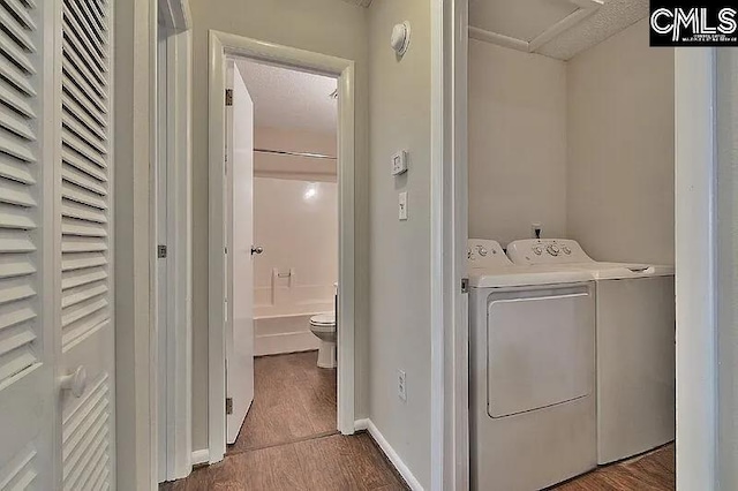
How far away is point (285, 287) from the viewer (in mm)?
4066

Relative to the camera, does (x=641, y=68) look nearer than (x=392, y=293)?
No

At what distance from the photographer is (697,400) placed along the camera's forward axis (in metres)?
0.61

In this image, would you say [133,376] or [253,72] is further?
[253,72]

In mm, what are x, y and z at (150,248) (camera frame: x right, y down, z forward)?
(-627, 8, 1047)

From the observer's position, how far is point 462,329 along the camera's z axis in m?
1.36

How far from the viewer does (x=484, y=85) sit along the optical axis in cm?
237

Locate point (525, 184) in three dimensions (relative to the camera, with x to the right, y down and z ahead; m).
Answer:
(1.07, -0.41, 2.49)

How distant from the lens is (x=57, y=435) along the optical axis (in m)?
0.63

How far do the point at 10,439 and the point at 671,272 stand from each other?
8.14 feet

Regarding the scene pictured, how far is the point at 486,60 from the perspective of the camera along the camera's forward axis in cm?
238

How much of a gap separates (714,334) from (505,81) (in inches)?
89.0

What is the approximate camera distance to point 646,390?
1850 mm

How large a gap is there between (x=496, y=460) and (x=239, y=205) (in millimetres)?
1749

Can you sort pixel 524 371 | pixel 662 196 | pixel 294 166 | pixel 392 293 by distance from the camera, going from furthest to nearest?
pixel 294 166
pixel 662 196
pixel 392 293
pixel 524 371

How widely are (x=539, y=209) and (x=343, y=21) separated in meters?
1.74

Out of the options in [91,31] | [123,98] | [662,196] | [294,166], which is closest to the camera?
[91,31]

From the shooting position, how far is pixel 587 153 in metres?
2.50

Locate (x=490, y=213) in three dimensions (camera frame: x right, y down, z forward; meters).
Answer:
(0.79, -0.21, 2.37)

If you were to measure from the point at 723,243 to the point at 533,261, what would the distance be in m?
1.63

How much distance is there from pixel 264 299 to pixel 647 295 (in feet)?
10.9

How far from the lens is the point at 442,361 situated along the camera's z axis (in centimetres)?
135

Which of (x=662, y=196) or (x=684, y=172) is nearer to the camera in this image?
(x=684, y=172)
